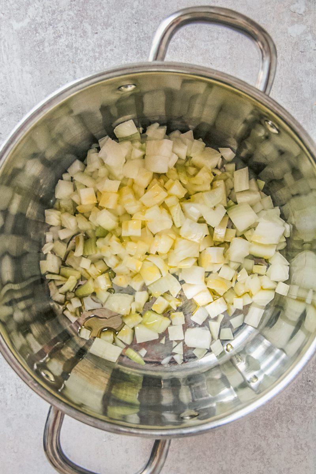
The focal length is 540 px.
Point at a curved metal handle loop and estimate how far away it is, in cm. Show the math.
Position in the image: (226, 21)
Endpoints: (162, 21), (275, 52)
Apparent size = sqrt((275 - 162)^2 + (52 - 21)^2) = 117 px
Actual size: about 8.8 cm
Depth = focal length * actual size / apparent size = 540 * 8.8 / 117 = 40.6 cm
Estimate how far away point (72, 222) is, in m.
0.467
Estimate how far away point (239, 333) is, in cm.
49.2
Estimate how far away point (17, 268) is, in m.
0.457
